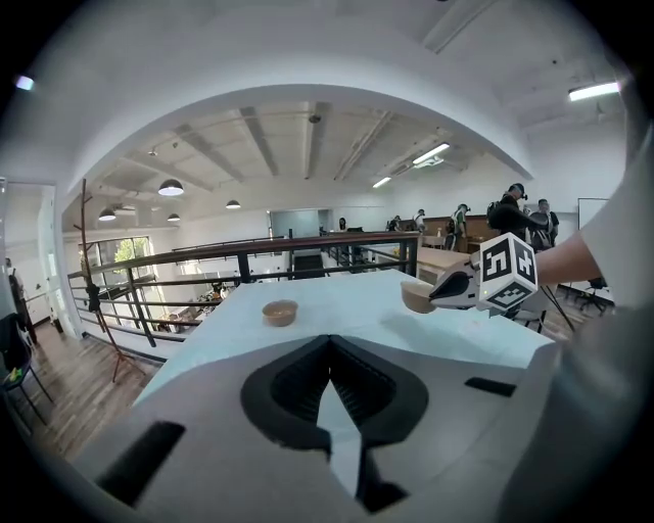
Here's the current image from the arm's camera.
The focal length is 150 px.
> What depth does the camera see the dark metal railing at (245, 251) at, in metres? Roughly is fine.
0.95
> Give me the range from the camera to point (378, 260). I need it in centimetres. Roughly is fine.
210
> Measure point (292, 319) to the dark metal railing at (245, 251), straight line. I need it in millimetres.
685
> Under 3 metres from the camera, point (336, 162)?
No
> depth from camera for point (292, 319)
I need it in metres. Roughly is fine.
0.47
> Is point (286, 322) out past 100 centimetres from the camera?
No
